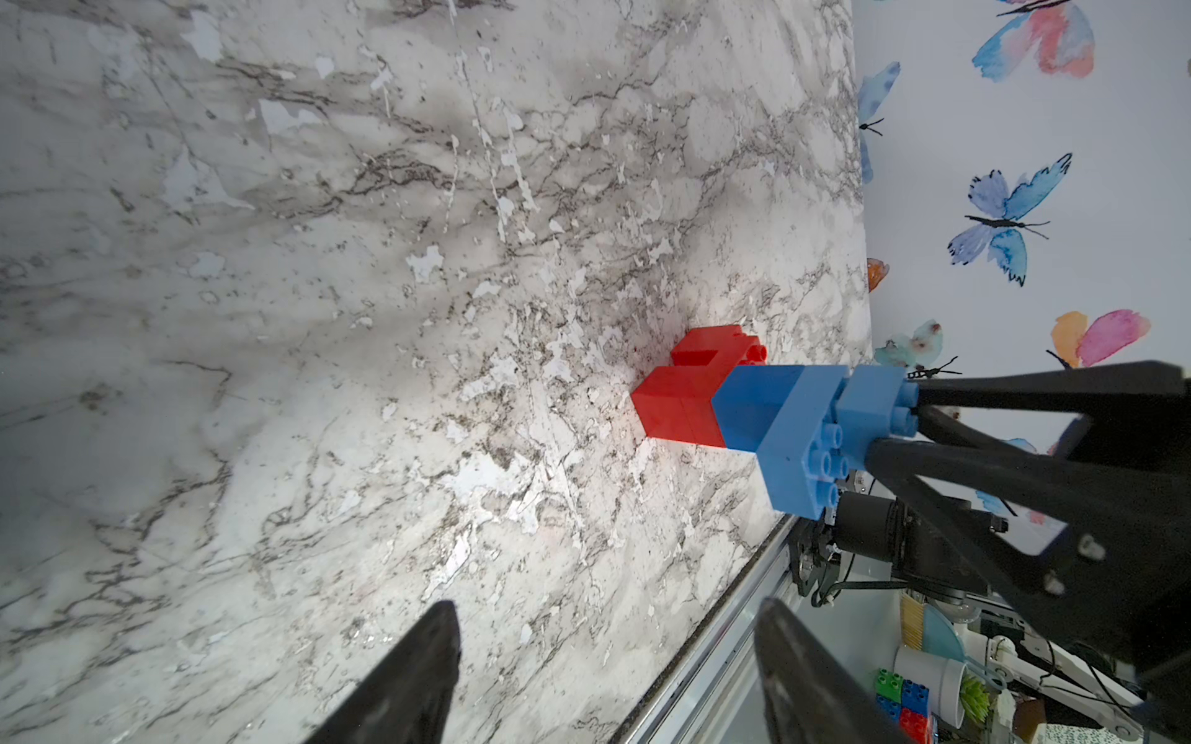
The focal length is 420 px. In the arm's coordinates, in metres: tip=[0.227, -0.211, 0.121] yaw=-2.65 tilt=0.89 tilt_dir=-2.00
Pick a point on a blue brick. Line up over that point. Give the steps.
Blue brick: pixel (754, 391)
Going straight down, the gripper lands at: (417, 516)
Offset right in the image: about 0.132 m
Offset up in the image: about 0.047 m
Image right, in the arm's axes = (cos(yaw), sin(yaw)) = (cos(-2.65), sin(-2.65)) = (-0.882, -0.472)
Image up, in the arm's axes = (-sin(yaw), cos(yaw)) = (0.472, -0.882)
Move = offset right * image right + offset up * image up = 0.132 * (-0.882, -0.472) + 0.047 * (0.472, -0.882) = (-0.094, -0.104) m
New position = tip + move = (0.227, -0.211) + (-0.094, -0.104) = (0.133, -0.315) m
Length of the move = sqrt((-0.094)^2 + (-0.104)^2) = 0.140 m
Lined up already (within 0.02 m)? 0.140 >= 0.02, so no
